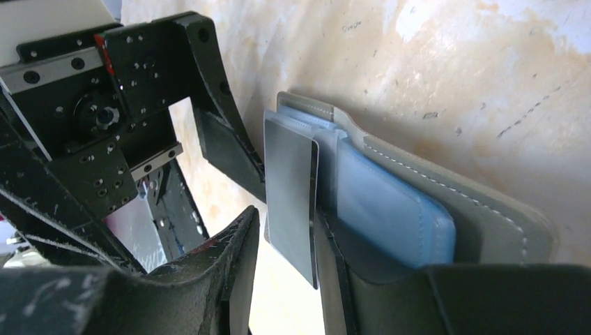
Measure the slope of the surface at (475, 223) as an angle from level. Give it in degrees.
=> Approx. 7°
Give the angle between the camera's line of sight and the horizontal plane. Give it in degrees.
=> Approx. 40°
